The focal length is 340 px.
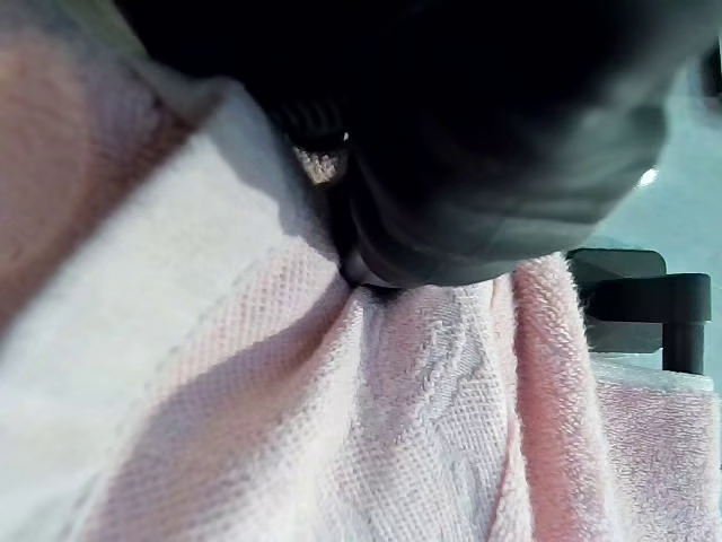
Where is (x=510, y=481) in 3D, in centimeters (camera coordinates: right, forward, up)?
(3.1, 7.7, -4.5)

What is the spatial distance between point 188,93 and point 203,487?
0.089 m

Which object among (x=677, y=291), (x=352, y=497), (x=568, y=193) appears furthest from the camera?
(x=677, y=291)

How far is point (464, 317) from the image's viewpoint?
0.079 metres

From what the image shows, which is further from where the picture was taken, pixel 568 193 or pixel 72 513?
pixel 72 513

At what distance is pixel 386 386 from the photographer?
77 millimetres

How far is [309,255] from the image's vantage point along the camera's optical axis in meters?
0.081

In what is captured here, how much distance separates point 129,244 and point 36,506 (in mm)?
58

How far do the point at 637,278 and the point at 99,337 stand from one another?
23.2cm

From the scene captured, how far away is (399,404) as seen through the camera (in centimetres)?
7.6

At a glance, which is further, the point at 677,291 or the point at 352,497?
the point at 677,291

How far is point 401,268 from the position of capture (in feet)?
0.235

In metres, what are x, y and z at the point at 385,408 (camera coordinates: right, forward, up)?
(0.003, 0.076, -0.028)

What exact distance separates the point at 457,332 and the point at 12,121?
0.406ft

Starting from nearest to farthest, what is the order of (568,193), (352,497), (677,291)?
(568,193), (352,497), (677,291)

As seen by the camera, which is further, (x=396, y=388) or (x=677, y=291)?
(x=677, y=291)

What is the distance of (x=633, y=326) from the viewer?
7.03 inches

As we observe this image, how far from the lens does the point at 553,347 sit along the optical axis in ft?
0.306

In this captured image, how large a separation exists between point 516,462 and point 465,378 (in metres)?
0.022

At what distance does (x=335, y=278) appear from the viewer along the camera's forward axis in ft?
0.263

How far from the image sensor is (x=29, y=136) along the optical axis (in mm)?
87

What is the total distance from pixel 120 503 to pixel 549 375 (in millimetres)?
108

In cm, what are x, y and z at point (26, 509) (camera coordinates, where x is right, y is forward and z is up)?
(-7.2, 6.9, -4.7)
